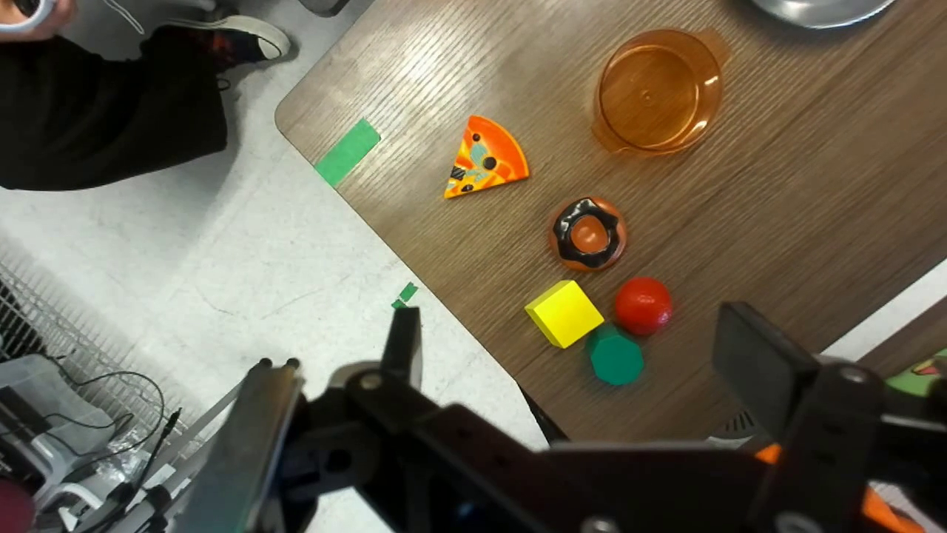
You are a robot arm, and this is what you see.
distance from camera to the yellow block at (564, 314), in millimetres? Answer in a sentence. The z-distance from the camera to the yellow block at (564, 314) is 423 millimetres.
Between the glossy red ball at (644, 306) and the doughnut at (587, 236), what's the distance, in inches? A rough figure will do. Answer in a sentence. The Euclidean distance from the glossy red ball at (644, 306) to the doughnut at (587, 236) measures 3 inches.
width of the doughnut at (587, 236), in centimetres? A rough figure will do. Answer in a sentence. A grasp on the doughnut at (587, 236) requires a jaw opening of about 6 centimetres.
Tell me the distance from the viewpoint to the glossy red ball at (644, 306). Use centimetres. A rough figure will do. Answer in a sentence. The distance from the camera to the glossy red ball at (644, 306) is 41 centimetres.
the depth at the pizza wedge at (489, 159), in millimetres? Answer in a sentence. In camera coordinates, the pizza wedge at (489, 159) has a depth of 422 millimetres.
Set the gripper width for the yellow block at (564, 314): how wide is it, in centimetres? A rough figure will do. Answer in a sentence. Edge to edge, the yellow block at (564, 314) spans 5 centimetres.
